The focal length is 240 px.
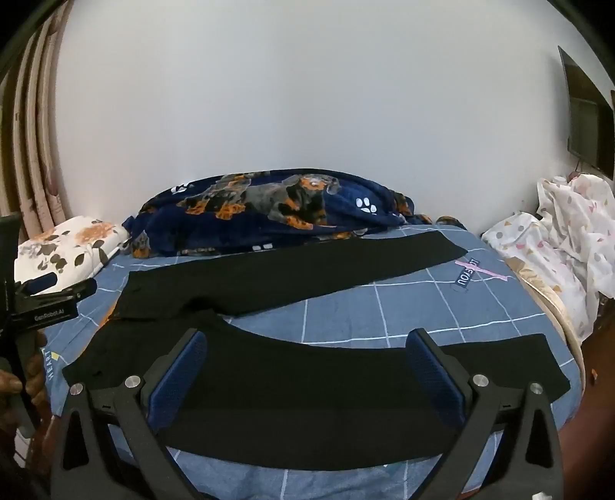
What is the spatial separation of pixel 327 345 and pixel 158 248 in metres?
0.539

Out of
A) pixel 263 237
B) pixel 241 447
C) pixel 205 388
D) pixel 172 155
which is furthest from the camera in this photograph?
pixel 172 155

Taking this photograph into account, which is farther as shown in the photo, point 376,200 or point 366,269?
point 376,200

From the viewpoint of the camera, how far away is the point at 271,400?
0.788 ft

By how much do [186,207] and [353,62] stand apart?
2.104 ft

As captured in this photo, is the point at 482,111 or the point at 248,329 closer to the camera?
the point at 248,329

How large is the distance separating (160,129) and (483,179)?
3.729 ft

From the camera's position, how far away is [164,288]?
0.436 meters

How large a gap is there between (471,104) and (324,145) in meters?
0.554

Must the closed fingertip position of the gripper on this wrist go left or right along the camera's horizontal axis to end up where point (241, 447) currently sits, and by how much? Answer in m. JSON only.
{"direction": "left", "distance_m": 0.070}

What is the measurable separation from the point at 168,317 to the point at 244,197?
13.64 inches

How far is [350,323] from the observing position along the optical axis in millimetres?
355

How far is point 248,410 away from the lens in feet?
0.747

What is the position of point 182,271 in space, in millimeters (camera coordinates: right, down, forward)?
(-286, 23, 498)

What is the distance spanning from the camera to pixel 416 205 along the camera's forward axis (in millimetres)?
712

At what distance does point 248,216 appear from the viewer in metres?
0.547

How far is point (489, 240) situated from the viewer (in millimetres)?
694

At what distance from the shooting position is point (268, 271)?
1.575 ft

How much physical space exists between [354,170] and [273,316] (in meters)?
0.503

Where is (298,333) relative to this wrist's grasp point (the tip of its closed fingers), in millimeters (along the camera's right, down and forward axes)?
(-13, 72, 217)

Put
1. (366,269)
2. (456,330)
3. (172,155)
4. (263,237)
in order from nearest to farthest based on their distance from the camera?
(456,330) → (366,269) → (263,237) → (172,155)

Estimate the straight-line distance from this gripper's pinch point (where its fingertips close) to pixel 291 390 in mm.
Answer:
170

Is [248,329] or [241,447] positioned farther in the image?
[248,329]

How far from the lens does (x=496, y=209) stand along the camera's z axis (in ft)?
2.287

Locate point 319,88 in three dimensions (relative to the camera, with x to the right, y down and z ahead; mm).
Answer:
(40, -496, 547)

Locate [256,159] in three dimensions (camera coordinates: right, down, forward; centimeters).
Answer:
(-14.8, -30.6, 65.2)

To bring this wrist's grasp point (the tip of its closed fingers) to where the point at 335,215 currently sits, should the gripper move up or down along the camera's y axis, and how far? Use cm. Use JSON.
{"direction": "up", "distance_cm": 14.8}
